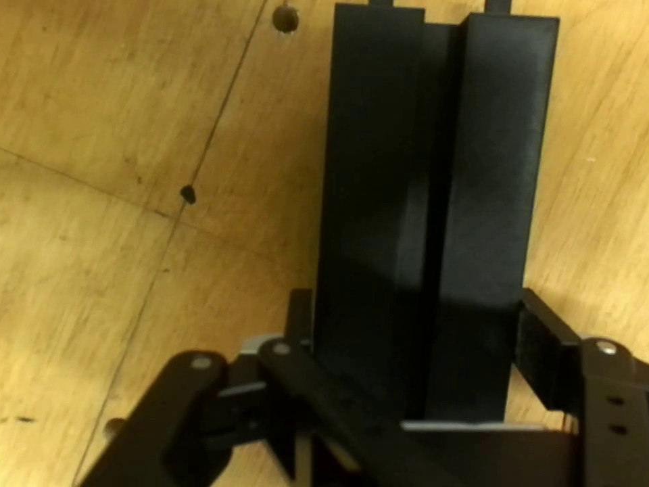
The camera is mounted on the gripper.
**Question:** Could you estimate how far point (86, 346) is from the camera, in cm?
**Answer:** about 17.9 centimeters

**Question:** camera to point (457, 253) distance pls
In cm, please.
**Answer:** about 14.7 centimeters

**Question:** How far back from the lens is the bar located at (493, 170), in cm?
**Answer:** about 14.3 centimeters

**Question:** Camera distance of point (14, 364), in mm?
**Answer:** about 179 millimeters

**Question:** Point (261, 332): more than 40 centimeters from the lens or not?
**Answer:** no

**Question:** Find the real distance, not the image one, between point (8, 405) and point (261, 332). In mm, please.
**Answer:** about 96 millimeters

